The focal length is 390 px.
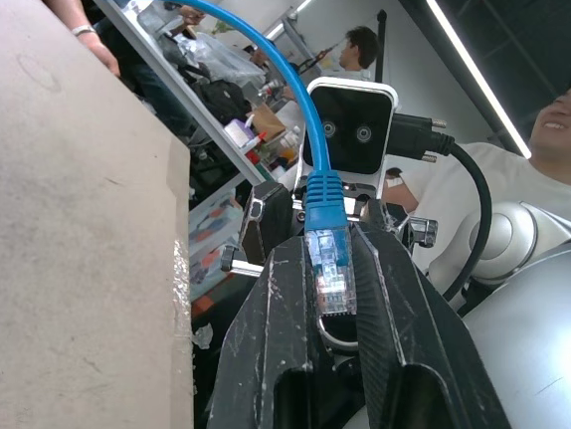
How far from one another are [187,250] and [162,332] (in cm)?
14.4

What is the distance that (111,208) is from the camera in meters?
0.364

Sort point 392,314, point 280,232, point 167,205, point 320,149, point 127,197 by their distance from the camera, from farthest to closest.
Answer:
1. point 167,205
2. point 127,197
3. point 280,232
4. point 320,149
5. point 392,314

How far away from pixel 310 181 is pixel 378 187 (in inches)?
3.85

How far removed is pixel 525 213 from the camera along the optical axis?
320mm

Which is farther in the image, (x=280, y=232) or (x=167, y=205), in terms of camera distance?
(x=167, y=205)

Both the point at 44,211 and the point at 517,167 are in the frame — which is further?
the point at 517,167

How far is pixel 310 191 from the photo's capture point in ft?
0.373

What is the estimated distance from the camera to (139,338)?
282mm

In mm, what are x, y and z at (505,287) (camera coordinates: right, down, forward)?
(160, 53, 277)

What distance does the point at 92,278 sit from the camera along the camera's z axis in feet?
0.930

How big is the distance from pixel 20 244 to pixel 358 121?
220 millimetres

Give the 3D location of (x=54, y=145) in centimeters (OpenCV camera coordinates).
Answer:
(-20.4, -6.1, 35.0)

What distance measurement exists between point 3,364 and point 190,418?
0.126m

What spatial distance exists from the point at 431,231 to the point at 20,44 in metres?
0.453

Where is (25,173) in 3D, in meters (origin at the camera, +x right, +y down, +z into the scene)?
(-0.194, -0.030, 0.294)

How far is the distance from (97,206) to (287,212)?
241 mm

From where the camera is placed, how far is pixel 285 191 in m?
0.176

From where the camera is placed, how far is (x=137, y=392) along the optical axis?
9.74 inches

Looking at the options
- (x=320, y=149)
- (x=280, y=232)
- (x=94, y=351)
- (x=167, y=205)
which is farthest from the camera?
(x=167, y=205)

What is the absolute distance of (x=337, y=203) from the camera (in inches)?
4.31

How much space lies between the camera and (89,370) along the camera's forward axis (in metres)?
0.228

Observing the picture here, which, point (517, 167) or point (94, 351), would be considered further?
point (517, 167)
